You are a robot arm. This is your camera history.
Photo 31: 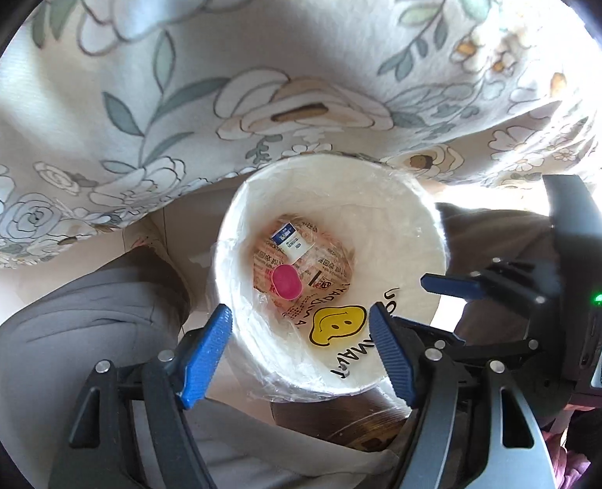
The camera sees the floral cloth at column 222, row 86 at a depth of 6.8 centimetres.
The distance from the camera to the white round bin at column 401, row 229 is 28.7 centimetres.
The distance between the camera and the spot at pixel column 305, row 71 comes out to 6.2 centimetres.
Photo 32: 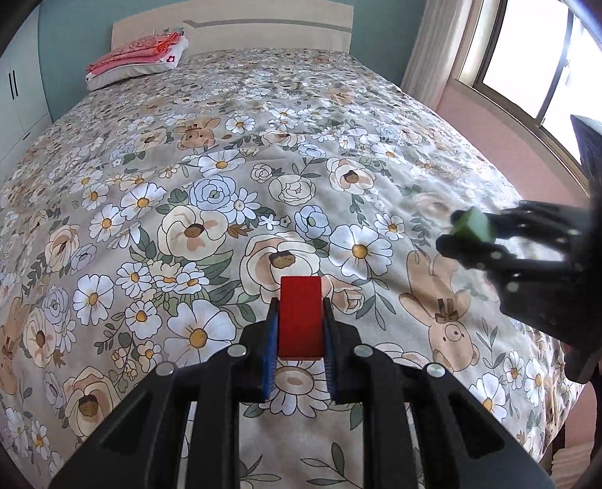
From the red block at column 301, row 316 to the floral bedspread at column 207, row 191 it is 27.1 centimetres.
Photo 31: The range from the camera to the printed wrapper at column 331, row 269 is 46.1 centimetres.
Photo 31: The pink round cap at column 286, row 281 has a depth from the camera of 44.4 centimetres.
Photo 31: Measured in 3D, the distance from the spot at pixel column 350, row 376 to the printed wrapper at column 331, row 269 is 24.4 centimetres.
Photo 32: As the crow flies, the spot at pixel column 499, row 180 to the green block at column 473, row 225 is 60.1 centimetres.
